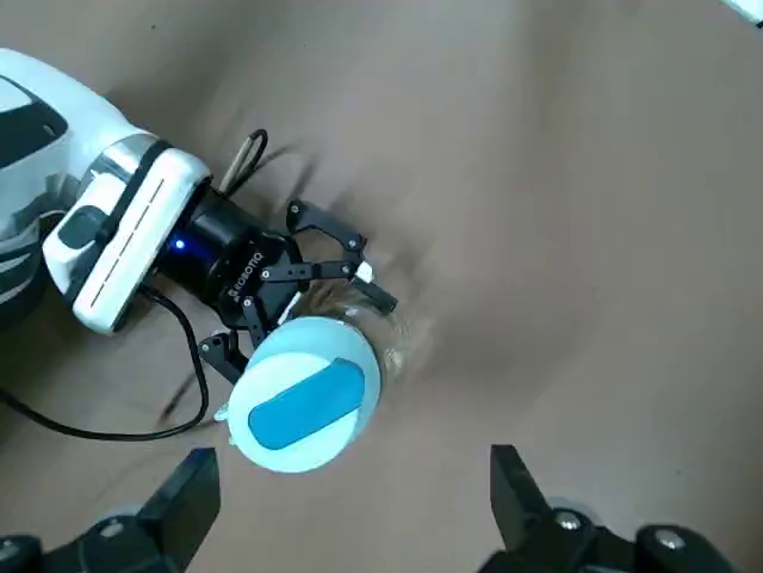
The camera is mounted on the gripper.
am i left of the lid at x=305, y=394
nope
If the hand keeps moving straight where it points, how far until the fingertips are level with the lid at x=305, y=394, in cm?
Something like 4.3 cm.
